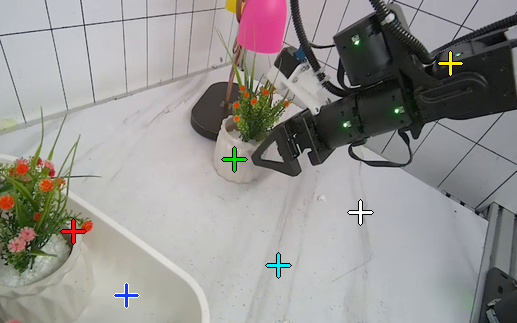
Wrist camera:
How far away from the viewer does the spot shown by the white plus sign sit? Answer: about 54.3 centimetres
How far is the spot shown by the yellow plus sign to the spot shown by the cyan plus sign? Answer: about 29.3 centimetres
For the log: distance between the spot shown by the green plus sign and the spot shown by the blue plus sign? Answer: about 24.5 centimetres
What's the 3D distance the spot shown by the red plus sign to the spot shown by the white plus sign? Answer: about 45.4 centimetres
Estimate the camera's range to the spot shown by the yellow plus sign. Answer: about 30.2 centimetres
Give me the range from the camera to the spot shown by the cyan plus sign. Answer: about 41.3 centimetres
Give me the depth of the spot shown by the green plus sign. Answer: about 47.7 centimetres
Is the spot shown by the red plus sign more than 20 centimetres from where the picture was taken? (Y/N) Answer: Y
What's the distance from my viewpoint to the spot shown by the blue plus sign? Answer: about 32.0 centimetres
